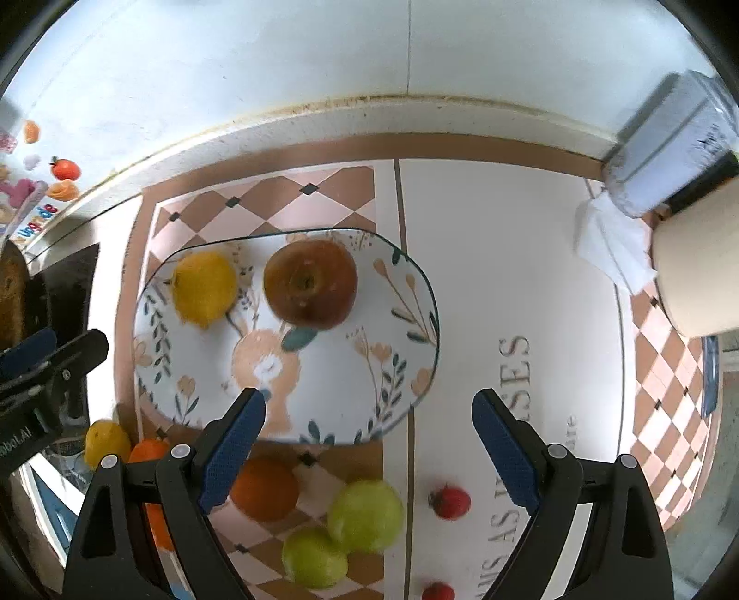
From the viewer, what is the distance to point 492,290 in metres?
0.22

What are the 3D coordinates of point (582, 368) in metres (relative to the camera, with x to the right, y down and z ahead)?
(0.197, 0.050, 0.204)

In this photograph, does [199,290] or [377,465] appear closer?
[199,290]

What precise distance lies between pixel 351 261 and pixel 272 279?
0.05 meters

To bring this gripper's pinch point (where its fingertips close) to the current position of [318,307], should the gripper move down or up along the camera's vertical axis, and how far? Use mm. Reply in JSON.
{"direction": "up", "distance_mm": 41}

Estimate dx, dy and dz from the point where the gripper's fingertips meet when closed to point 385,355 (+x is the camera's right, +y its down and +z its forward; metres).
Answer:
(0.012, -0.005, 0.082)

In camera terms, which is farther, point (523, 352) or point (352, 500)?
point (523, 352)

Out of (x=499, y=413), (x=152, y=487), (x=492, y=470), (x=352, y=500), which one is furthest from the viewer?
(x=492, y=470)

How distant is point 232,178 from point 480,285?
0.27m

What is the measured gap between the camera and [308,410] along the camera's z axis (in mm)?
205

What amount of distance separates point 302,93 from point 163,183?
0.718 feet

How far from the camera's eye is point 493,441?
0.09m

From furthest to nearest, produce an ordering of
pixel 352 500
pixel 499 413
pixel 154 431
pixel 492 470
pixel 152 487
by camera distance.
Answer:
1. pixel 154 431
2. pixel 492 470
3. pixel 352 500
4. pixel 499 413
5. pixel 152 487

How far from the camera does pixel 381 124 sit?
0.784 ft

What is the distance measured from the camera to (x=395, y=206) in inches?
9.45

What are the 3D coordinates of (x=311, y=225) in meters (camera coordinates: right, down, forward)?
(-0.051, -0.079, 0.243)

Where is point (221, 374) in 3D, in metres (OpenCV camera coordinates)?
(-0.126, 0.052, 0.219)

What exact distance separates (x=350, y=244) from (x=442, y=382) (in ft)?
0.42

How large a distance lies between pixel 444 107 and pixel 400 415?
27.1 cm

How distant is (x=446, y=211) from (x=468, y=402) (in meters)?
0.16

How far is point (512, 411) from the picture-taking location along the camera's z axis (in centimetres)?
20.5

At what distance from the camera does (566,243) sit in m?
0.22

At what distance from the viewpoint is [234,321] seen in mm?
226

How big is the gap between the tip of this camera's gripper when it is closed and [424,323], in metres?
0.08

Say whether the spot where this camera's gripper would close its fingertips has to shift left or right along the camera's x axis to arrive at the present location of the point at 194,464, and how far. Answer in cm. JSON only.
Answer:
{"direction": "left", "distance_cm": 5.1}

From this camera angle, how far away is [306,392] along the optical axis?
21.1 centimetres

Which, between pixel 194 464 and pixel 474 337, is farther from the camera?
pixel 474 337
